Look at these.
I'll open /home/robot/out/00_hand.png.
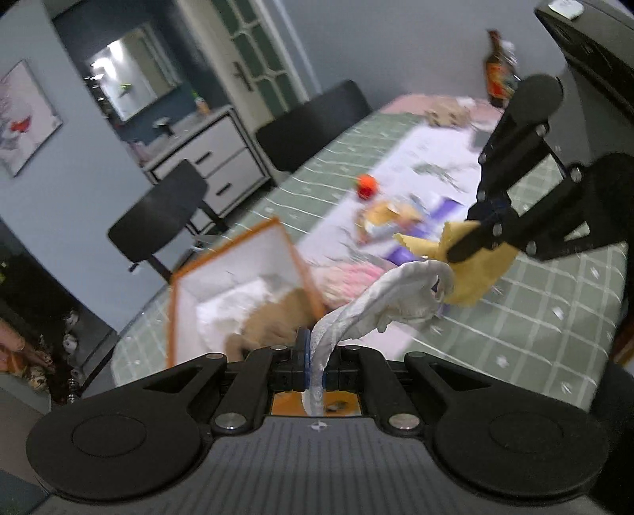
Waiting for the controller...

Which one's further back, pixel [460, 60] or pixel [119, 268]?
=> When pixel [460, 60] and pixel [119, 268] are compared by camera distance, the farther is pixel [119, 268].
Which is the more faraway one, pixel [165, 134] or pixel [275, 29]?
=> Of the pair pixel [165, 134] and pixel [275, 29], the one farther out is pixel [165, 134].
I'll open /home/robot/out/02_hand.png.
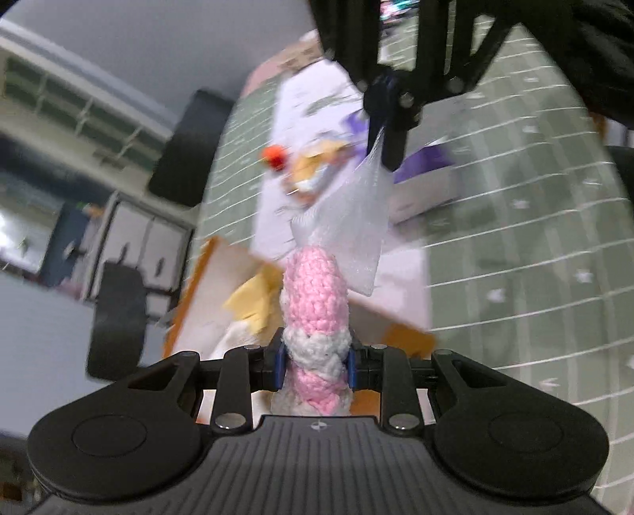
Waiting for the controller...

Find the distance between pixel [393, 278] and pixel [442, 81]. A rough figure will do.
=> From pixel [393, 278] to pixel [442, 81] it is 0.2 meters.
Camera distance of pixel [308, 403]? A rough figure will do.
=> Seen from the camera, pixel [308, 403] lies at a depth of 0.1 meters.
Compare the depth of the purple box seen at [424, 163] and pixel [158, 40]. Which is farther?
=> Looking at the purple box seen at [424, 163] and pixel [158, 40], the one further back is pixel [158, 40].
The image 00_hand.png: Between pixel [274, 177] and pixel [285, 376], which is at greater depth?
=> Out of pixel [274, 177] and pixel [285, 376], the one further from the camera is pixel [274, 177].
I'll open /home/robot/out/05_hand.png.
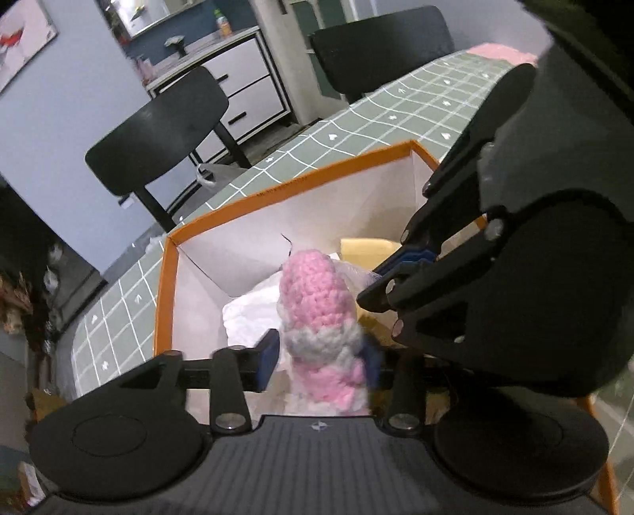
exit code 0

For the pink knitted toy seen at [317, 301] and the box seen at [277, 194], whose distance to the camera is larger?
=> Ranking the pink knitted toy seen at [317, 301] and the box seen at [277, 194] by depth, the farther comes out as the box.
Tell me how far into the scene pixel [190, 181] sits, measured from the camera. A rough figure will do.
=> From the viewpoint of this photo, pixel [190, 181] is 1.6 meters away.
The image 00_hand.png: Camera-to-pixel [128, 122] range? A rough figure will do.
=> The image puts pixel [128, 122] at a depth of 1.7 meters.
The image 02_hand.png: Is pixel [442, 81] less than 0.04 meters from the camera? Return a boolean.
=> false
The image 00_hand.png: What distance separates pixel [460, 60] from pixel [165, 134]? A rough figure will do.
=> From pixel [460, 60] to pixel [165, 134] it is 2.1 meters.
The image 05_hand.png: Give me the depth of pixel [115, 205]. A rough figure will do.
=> The distance from the camera to pixel [115, 205] is 1.4 meters.
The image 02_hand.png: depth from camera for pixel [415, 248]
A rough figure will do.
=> Pixel [415, 248] appears at a camera distance of 0.3 meters.
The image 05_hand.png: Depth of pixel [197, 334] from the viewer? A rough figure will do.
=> Pixel [197, 334] lies at roughly 0.2 meters from the camera.
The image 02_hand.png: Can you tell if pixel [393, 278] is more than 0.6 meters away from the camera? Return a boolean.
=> false
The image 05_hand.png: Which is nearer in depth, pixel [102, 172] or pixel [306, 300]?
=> Of pixel [306, 300] and pixel [102, 172], the one nearer the lens is pixel [306, 300].
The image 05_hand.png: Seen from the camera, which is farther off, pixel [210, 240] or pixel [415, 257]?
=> As for pixel [210, 240] and pixel [415, 257], the farther away is pixel [210, 240].
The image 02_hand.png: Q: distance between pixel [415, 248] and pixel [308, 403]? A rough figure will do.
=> As the crow flies, pixel [415, 248] to pixel [308, 403] is 0.2 meters.
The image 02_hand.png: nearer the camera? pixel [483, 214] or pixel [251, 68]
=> Of the two, pixel [483, 214] and pixel [251, 68], the one nearest the camera is pixel [483, 214].
